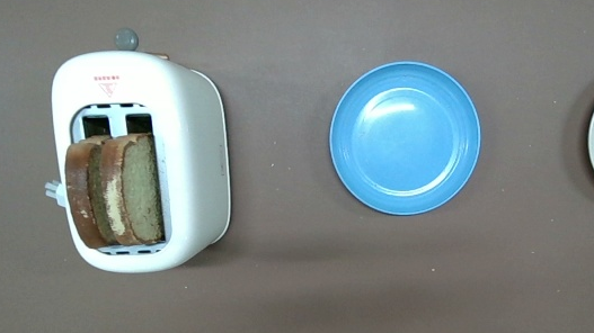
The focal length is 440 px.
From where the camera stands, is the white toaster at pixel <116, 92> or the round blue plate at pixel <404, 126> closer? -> The white toaster
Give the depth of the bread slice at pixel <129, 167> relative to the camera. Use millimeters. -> Approx. 390 millimeters
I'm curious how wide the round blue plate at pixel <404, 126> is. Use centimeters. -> Approx. 19.8 centimeters
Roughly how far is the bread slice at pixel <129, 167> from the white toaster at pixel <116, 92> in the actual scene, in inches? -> Approx. 3.3 inches
